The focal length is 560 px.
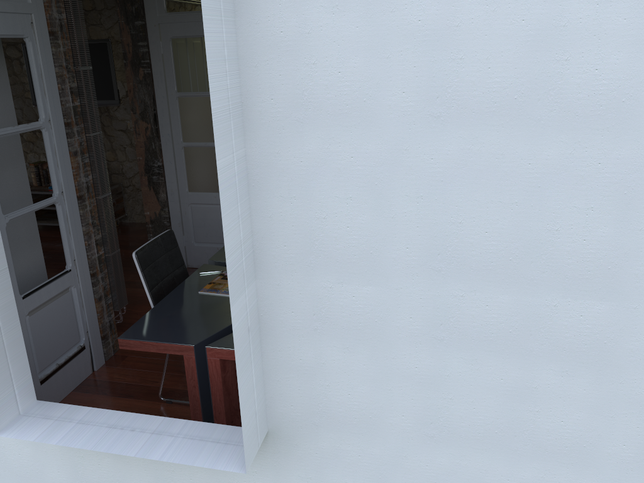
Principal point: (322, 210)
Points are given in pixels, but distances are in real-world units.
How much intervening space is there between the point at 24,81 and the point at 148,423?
5.81 m

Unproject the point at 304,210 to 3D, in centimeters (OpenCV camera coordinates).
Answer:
(-5, 0, 166)

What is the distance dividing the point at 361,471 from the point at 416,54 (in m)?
1.37

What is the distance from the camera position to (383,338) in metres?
1.72

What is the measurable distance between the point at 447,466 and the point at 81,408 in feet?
4.42

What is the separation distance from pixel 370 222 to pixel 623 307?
728 millimetres

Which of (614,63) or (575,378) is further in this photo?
(575,378)

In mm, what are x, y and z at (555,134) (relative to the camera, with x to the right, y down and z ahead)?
(603, -195, 1437)

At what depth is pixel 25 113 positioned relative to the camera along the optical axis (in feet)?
21.8

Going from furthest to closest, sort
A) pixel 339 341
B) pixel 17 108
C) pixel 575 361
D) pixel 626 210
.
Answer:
1. pixel 17 108
2. pixel 339 341
3. pixel 575 361
4. pixel 626 210

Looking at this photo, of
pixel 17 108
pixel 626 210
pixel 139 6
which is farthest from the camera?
pixel 17 108

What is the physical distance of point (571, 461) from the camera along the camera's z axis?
1693mm

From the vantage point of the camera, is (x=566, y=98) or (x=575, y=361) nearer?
(x=566, y=98)

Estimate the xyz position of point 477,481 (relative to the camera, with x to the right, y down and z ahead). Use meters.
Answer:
(0.50, 0.87, 1.79)

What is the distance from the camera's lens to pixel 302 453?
1.93 metres

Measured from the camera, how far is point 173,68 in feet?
15.5

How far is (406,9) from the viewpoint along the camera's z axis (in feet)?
4.71

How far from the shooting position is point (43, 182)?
6.51 metres

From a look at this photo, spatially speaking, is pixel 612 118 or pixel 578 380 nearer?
pixel 612 118

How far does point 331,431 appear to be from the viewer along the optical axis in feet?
6.15

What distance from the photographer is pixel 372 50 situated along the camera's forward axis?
148 centimetres

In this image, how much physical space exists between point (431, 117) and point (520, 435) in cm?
101

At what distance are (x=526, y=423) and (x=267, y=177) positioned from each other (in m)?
1.08
